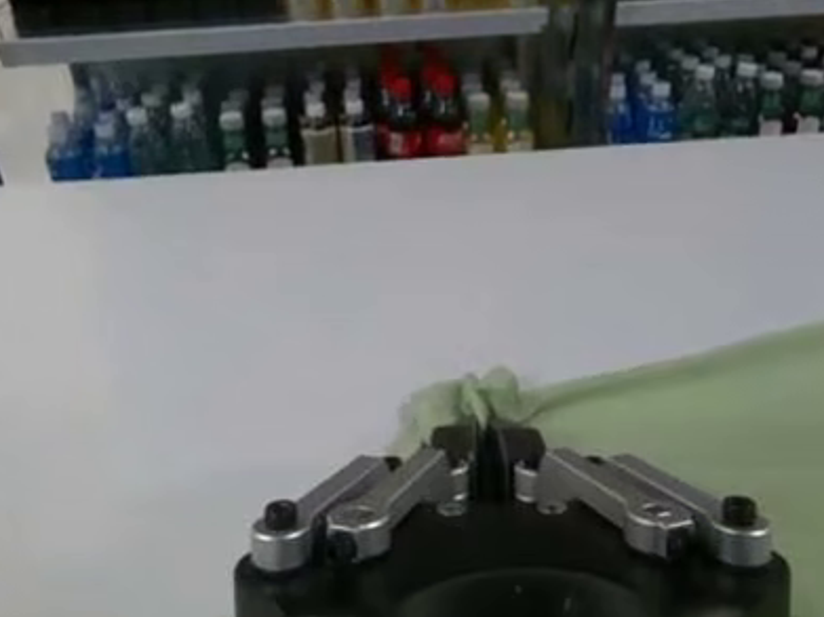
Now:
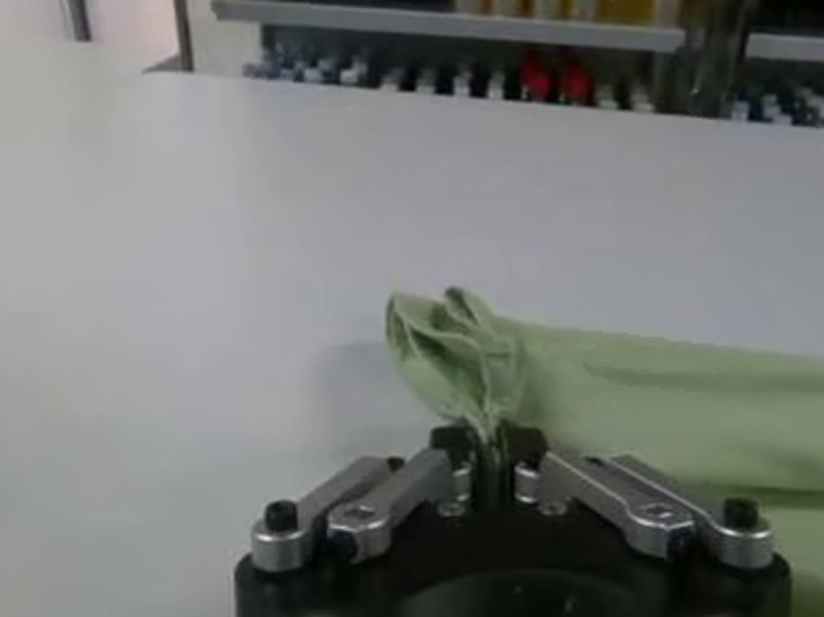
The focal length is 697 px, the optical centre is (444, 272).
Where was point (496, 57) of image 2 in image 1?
[347, 59]
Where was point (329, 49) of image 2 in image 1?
[153, 79]
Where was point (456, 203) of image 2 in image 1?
[315, 392]
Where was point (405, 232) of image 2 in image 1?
[236, 489]
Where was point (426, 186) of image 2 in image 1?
[265, 362]
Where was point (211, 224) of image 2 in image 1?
out of view
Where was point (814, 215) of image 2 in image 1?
[822, 295]
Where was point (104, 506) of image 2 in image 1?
out of view
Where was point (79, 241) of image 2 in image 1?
out of view
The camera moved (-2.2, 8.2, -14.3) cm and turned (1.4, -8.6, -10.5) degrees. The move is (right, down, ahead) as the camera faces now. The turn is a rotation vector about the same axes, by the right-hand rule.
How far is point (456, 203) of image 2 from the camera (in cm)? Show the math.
Match in image 1: (315, 392)
Lens distortion: small
Corrected for the turn = (315, 392) rotated by (-1.4, 8.6, 10.5) degrees = (399, 391)
Parallax in y = 391 - 203 = 188 px
Pixels from centre = 391 - 272 = 119 px
Depth = (focal length * move down - pixels from centre * move ahead) / parallax = (697 * 8.2 - 119 * (-14.3)) / 188 = (5715.4 - (-1701.7)) / 188 = 7417.1 / 188 = 39.5 cm
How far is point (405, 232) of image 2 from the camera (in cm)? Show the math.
Match in image 1: (236, 489)
Lens distortion: small
Corrected for the turn = (236, 489) rotated by (-1.4, 8.6, 10.5) degrees = (308, 468)
Parallax in y = 468 - 232 = 236 px
Pixels from centre = 468 - 272 = 196 px
Depth = (focal length * move down - pixels from centre * move ahead) / parallax = (697 * 8.2 - 196 * (-14.3)) / 236 = (5715.4 - (-2802.8)) / 236 = 8518.2 / 236 = 36.1 cm
